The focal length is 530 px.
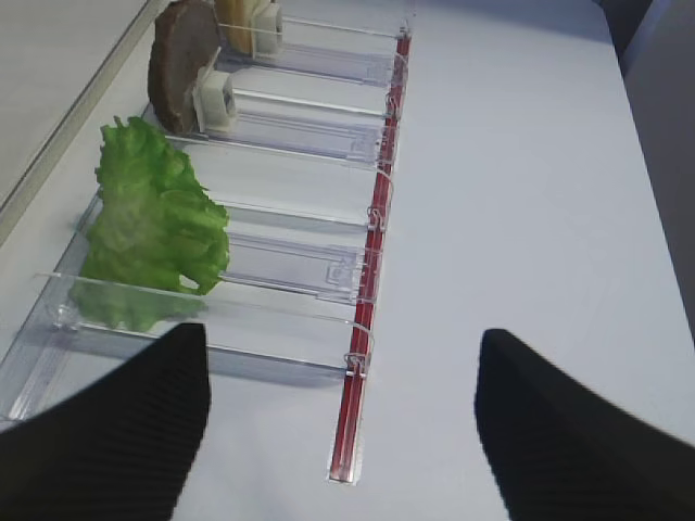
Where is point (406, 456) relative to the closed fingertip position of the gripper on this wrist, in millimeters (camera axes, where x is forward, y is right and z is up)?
(152, 29, -84)

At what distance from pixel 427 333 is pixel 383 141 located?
165 mm

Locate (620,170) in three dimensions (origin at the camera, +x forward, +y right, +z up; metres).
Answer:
(0.412, 0.208, 0.056)

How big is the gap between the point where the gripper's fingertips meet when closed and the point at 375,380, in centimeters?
18.2

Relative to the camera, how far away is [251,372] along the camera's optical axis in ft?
0.967

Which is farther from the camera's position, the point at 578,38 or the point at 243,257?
the point at 578,38

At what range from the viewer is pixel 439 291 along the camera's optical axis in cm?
33.5

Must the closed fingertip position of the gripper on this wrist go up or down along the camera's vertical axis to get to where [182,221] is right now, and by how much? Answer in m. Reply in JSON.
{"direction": "up", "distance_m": 0.036}

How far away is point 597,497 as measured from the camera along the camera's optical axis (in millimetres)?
69

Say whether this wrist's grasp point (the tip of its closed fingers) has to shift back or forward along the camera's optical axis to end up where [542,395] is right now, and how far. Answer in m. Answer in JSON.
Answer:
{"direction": "back", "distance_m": 0.034}

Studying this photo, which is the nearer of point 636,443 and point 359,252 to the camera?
point 636,443

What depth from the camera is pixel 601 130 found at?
43.8 cm

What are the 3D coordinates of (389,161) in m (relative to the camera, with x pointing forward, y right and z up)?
(0.401, 0.029, 0.063)

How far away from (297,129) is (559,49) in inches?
10.70

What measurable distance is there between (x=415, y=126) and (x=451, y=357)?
0.198 m

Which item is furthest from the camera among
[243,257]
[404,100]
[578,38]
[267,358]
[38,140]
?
[578,38]

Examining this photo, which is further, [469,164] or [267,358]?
[469,164]

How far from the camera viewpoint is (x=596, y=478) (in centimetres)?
7.0

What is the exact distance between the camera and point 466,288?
1.109ft

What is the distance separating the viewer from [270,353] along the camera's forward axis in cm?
30.2

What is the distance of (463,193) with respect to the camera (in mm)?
386

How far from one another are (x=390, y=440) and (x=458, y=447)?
0.118ft

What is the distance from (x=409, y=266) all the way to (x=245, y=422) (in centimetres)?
13.9

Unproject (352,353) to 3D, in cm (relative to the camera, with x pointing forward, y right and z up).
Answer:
(30.4, 0.1, -6.3)

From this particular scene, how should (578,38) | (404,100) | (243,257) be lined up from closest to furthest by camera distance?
(243,257) → (404,100) → (578,38)

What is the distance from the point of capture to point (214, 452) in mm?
269

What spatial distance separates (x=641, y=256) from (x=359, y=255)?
0.630 ft
